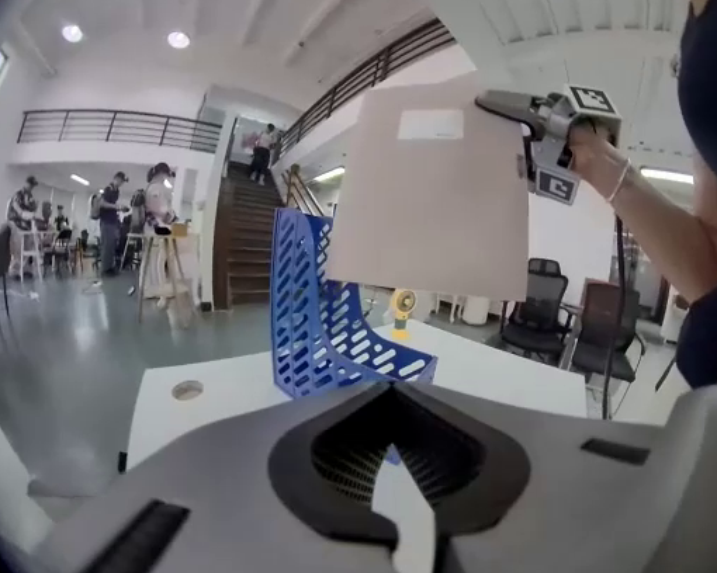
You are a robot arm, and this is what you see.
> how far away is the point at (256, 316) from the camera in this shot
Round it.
The depth is 2.1 m.
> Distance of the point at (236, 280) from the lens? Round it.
Its depth is about 2.5 m.
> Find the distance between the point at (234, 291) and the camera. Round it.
The depth is 2.3 m.
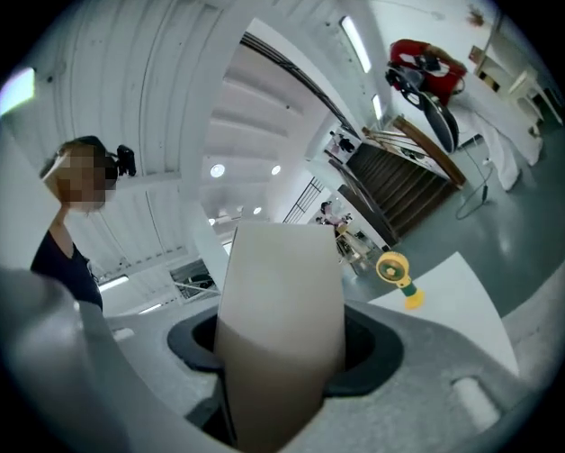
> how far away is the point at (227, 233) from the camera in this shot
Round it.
The depth is 8.0 m.
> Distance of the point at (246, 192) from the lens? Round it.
Its depth is about 8.2 m.
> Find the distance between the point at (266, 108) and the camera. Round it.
The depth is 5.0 m.
